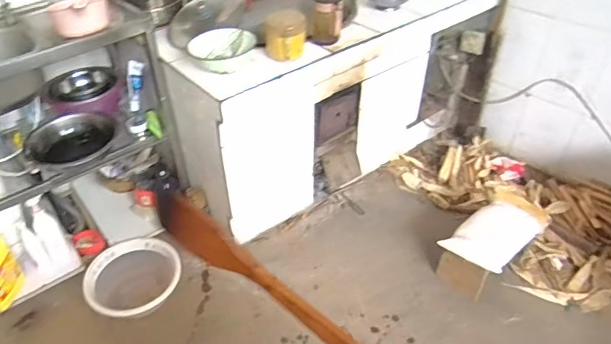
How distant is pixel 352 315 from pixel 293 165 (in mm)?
565

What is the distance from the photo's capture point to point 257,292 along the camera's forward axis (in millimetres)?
1458

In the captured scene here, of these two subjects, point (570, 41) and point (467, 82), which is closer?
point (570, 41)

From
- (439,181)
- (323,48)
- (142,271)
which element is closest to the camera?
(323,48)

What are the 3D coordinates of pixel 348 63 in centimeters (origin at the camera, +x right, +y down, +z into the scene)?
(11.7, -31.5, 139.2)

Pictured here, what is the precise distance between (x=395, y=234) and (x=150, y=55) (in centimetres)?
103.6

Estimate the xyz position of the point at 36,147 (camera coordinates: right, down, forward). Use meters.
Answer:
(-0.820, -0.074, 1.303)

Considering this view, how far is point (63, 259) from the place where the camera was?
146.6 centimetres

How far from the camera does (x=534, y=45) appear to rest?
1711 mm

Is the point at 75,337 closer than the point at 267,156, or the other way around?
the point at 75,337

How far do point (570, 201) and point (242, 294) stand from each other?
120.7cm

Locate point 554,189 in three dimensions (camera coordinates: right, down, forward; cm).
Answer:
(88.4, 6.8, 180.0)

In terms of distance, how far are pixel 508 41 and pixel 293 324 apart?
124.5cm

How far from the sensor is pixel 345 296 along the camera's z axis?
59.18 inches

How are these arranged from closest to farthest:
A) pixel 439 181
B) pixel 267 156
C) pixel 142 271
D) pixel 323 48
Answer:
pixel 323 48, pixel 142 271, pixel 267 156, pixel 439 181

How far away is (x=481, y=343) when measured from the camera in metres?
1.454

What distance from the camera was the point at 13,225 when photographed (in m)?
1.385

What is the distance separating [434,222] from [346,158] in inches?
16.39

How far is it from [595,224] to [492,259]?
21.59 inches

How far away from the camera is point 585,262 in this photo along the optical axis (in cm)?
161.7

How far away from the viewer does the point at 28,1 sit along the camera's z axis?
1.338m

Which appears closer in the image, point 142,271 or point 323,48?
point 323,48

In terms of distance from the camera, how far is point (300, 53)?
1.289 meters
